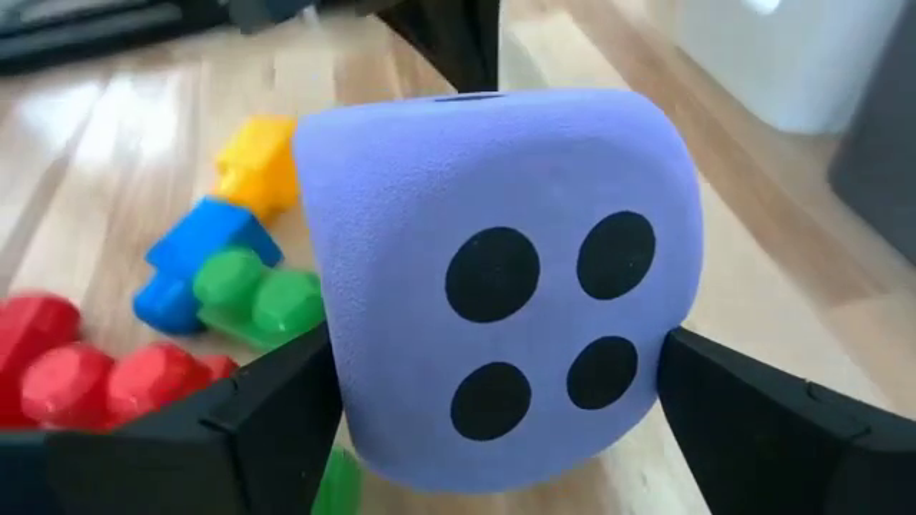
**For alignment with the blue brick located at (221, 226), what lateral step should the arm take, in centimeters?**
Left by 11.3 centimeters.

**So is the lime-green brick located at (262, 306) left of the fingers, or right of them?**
Left.

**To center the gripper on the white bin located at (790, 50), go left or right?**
Right.

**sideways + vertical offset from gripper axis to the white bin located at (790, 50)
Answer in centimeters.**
Right by 13.7 centimeters and up by 7.1 centimeters.

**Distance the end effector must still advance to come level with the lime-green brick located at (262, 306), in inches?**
Approximately 2.0 inches.

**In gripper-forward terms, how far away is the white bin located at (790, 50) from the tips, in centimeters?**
Approximately 13.0 centimeters.

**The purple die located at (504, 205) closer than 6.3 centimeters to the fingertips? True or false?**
True.

